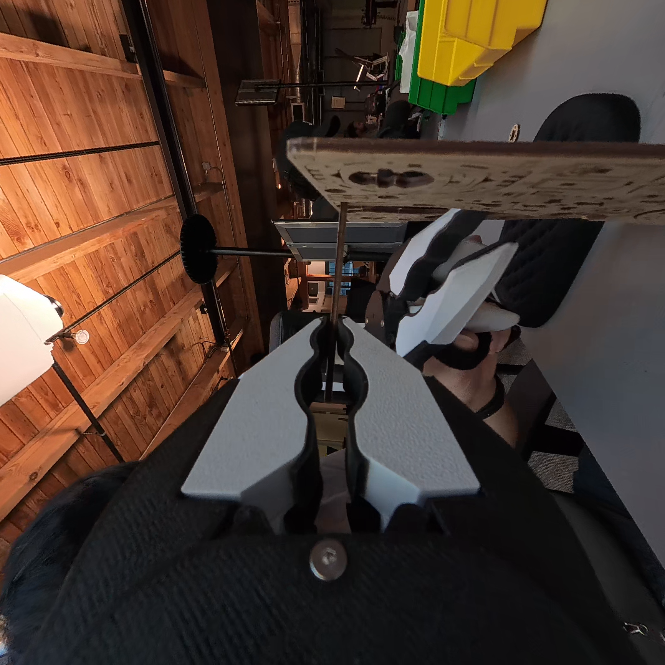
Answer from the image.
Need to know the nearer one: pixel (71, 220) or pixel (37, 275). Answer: Pixel (37, 275)
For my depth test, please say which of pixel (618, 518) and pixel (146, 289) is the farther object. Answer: Pixel (146, 289)
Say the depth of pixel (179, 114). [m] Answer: Approx. 4.28 metres
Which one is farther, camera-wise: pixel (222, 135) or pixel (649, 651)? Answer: Pixel (222, 135)
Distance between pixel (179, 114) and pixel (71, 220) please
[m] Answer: Approx. 2.48 metres
